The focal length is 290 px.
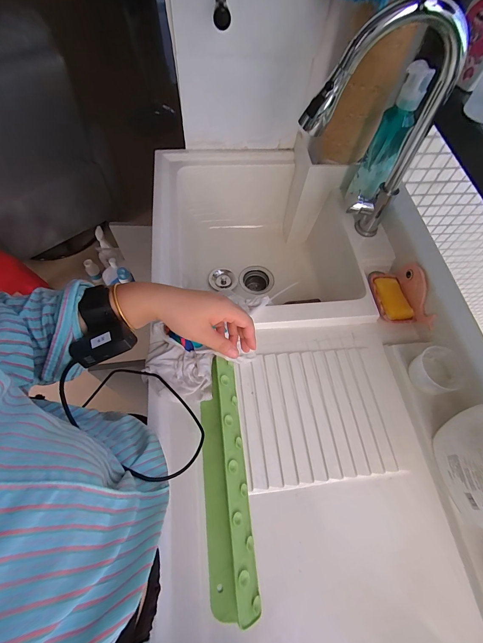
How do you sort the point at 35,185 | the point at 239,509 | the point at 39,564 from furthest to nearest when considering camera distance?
the point at 35,185
the point at 239,509
the point at 39,564

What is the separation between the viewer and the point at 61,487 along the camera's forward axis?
0.192 metres

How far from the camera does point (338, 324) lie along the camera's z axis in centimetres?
62.7

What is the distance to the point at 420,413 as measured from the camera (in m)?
0.569

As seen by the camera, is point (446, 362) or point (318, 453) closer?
point (318, 453)

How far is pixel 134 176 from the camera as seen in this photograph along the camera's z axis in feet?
5.203

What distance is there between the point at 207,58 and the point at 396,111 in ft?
1.423

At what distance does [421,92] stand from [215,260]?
0.666 meters

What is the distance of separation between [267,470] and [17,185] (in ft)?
4.924

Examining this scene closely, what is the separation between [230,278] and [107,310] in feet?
1.834

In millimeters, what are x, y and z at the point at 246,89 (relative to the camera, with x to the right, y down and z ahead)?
(12, -571, 746)

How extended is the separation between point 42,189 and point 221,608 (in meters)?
1.602

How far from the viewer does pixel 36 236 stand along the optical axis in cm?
149.4

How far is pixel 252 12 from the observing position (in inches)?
24.71

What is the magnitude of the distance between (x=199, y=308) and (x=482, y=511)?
49.6 centimetres

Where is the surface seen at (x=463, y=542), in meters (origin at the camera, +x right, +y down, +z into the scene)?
(0.359, 0.358, 0.454)

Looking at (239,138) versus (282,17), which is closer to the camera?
(282,17)

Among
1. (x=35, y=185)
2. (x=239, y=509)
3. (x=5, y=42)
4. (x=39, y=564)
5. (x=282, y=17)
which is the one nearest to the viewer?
(x=39, y=564)

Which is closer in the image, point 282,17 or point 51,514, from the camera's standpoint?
point 51,514

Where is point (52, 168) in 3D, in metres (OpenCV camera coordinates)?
(-0.796, -0.644, 1.276)

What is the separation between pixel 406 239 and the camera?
0.685m

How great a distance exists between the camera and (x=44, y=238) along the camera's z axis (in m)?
1.528

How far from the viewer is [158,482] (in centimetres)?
36.9
